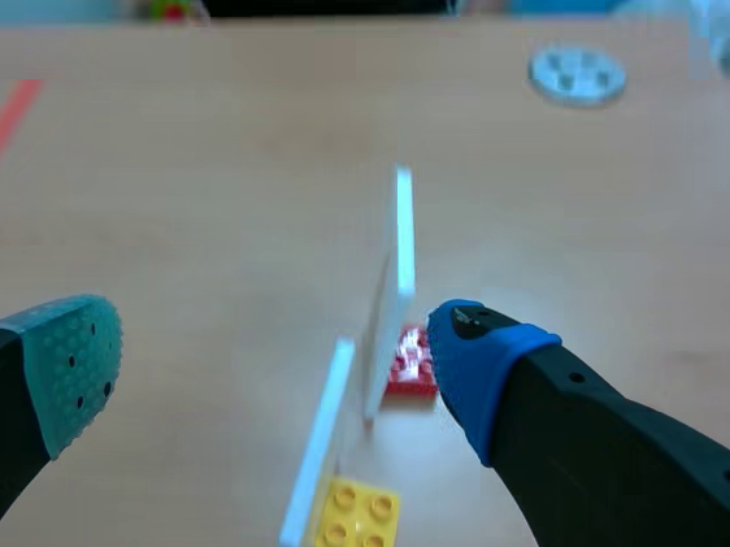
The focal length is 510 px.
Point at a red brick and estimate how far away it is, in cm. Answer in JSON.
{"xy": [412, 364], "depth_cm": 27.6}
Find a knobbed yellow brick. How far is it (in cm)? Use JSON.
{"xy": [356, 522], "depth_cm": 22.8}
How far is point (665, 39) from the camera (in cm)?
48.6
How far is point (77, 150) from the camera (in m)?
0.403
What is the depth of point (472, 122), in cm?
41.6
